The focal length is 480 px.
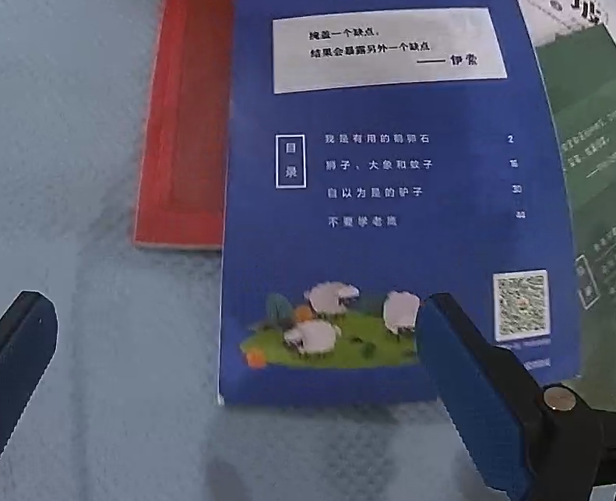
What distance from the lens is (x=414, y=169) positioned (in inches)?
8.19

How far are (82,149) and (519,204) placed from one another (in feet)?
0.68

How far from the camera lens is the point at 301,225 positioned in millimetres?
201

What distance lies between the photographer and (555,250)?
0.21 metres

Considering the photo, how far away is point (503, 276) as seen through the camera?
202 mm

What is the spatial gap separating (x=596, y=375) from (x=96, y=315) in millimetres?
241

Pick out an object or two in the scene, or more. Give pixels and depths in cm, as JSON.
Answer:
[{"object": "red book", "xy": [191, 82], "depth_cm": 22.2}, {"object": "blue book", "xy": [394, 191], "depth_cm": 20.6}]

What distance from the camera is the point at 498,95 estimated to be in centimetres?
21.9

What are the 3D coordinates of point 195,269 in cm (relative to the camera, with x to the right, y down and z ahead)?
(-4.8, 0.9, 20.3)

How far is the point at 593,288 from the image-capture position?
0.703 ft

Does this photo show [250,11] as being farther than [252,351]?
Yes

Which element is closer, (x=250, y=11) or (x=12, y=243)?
(x=12, y=243)

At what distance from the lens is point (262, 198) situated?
202 mm

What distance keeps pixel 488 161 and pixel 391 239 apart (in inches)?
2.43

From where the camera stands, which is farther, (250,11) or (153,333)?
(250,11)

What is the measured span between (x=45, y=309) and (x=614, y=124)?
0.29 m

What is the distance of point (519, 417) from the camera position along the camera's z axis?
7.6cm

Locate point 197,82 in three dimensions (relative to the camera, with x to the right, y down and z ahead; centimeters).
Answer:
(-5.4, -8.3, 22.3)
